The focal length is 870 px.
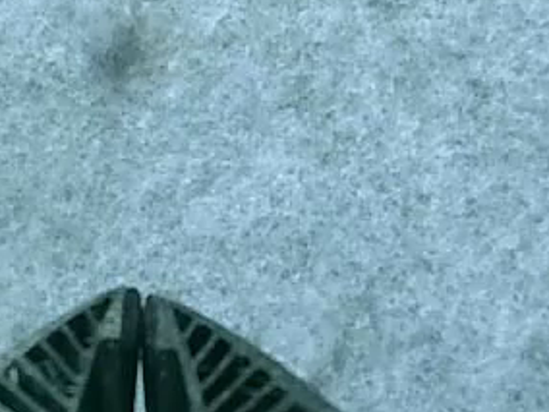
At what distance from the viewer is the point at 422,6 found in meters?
0.192

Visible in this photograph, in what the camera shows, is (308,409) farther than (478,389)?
No

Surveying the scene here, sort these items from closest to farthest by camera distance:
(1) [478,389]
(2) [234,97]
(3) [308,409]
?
(3) [308,409] < (1) [478,389] < (2) [234,97]

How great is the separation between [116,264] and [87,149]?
0.026 meters

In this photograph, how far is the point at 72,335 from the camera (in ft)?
0.369

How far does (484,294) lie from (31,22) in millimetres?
112

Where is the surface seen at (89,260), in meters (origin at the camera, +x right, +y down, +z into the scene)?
(-0.036, 0.011, 0.169)

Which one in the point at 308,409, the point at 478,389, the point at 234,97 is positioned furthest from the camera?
the point at 234,97

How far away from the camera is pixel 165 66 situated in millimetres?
186

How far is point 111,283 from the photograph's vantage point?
0.167 m

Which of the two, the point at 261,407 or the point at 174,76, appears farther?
the point at 174,76

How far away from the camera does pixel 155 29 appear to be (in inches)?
7.47

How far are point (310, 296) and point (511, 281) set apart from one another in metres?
0.037

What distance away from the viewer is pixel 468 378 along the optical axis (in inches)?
6.33

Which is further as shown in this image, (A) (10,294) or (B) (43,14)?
(B) (43,14)

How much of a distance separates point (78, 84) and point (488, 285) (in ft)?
0.305

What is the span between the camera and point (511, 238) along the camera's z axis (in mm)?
171

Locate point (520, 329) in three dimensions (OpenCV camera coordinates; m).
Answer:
(0.044, 0.022, 0.164)

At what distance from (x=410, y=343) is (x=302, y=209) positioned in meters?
0.032

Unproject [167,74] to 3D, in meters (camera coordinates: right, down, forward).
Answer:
(-0.023, -0.028, 0.185)

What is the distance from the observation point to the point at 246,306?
166 millimetres

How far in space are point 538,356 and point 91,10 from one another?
4.58 inches

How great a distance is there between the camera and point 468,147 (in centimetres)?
17.8
